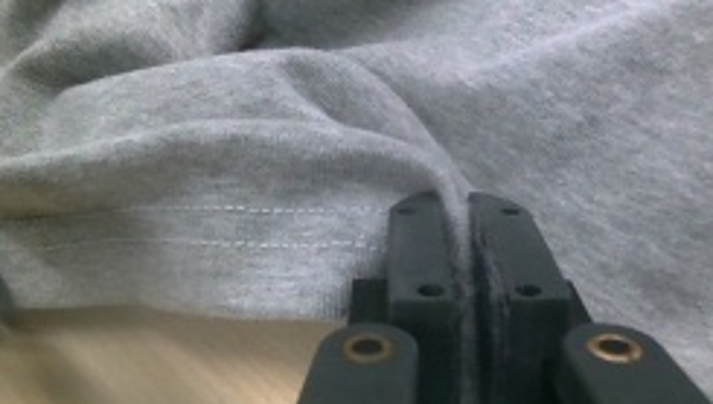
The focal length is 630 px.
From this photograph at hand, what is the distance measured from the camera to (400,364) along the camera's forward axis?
2.54 inches

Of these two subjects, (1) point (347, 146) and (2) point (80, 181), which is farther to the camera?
(2) point (80, 181)

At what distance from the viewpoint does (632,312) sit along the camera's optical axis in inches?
3.29

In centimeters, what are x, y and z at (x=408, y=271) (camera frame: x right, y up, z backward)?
(0.7, -0.9, -7.8)

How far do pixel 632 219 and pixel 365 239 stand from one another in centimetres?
3.9

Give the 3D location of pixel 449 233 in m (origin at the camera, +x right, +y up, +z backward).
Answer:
(0.014, -0.005, -0.090)

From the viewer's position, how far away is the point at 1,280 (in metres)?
0.139

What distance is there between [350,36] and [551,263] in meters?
0.084

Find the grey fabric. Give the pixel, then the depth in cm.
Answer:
(659, 47), 9.2 cm

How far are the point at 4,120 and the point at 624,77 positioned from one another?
0.437 ft

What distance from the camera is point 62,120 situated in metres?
0.137

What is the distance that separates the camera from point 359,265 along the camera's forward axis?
9.4cm

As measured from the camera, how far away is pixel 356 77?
0.109 metres

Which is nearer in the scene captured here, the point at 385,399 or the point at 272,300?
the point at 385,399

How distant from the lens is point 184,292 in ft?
0.366

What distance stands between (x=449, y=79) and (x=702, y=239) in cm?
4.8

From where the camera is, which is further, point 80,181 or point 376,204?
point 80,181

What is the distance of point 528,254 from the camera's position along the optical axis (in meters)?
0.080
